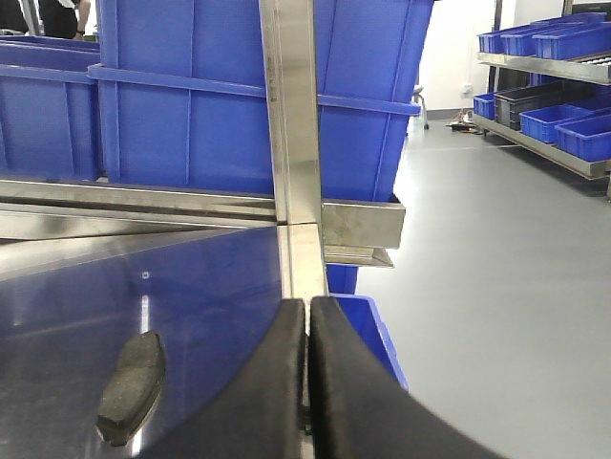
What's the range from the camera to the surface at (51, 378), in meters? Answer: In this image, the depth of the surface at (51, 378) is roughly 0.372m.
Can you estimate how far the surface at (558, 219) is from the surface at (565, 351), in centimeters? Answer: Measured point to point, the surface at (565, 351) and the surface at (558, 219) are 127.5cm apart.
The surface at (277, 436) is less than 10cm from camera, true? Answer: yes
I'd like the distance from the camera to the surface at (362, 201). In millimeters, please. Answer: The camera sees the surface at (362, 201) at a depth of 717mm.
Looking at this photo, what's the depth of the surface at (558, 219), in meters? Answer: The depth of the surface at (558, 219) is 2.708m.
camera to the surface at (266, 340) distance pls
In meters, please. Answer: The surface at (266, 340) is at a depth of 0.099m.
